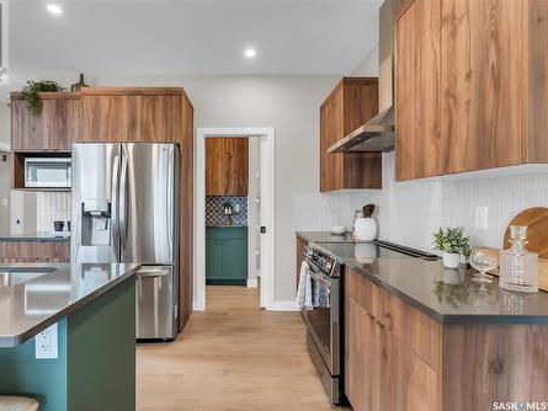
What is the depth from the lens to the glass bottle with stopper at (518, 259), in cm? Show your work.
Opposite edges: (518, 225), (518, 291)
True size parallel to the image plane ≈ 25.1 cm
Size in pixels = 291 - 225 = 66 px
Focal length ≈ 380 px
Distance = focal length * true size / size in pixels = 380 * 25.1 / 66 = 144.5 cm
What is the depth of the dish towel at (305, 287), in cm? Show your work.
Opposite edges: (303, 261), (304, 308)
True size parallel to the image plane ≈ 36.4 cm
Size in pixels = sqrt((304 - 303)^2 + (308 - 261)^2) = 47 px
Distance = focal length * true size / size in pixels = 380 * 36.4 / 47 = 294.3 cm
